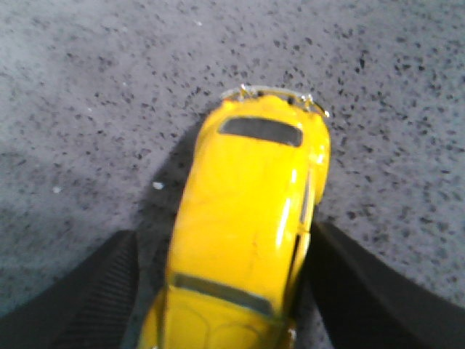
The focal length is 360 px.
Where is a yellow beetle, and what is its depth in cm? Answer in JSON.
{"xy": [254, 188], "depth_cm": 10.9}
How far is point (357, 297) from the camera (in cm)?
8.3
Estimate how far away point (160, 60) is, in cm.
16.8
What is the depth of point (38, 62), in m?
0.183
